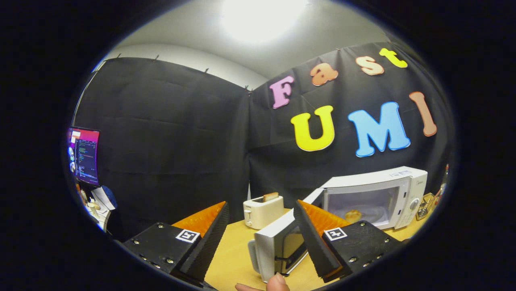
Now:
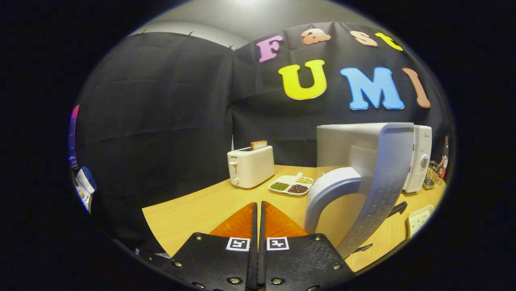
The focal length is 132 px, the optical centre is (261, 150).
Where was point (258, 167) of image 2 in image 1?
[269, 215]
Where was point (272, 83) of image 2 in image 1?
[285, 132]
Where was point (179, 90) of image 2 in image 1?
[200, 136]
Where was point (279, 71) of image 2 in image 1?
[292, 120]
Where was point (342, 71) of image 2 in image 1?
[349, 116]
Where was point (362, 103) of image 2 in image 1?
[368, 149]
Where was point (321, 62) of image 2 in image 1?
[330, 108]
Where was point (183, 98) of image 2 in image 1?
[204, 145]
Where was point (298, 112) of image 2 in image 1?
[308, 161]
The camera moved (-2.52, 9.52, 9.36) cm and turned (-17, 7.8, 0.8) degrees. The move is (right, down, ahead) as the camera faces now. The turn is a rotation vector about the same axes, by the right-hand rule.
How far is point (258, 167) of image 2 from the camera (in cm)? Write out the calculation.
Match in image 1: (269, 215)
Lens distortion: too large to triangulate
Estimated depth: about 53.3 cm
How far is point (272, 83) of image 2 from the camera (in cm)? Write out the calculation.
Match in image 1: (285, 132)
Lens distortion: too large to triangulate
Estimated depth: about 77.2 cm
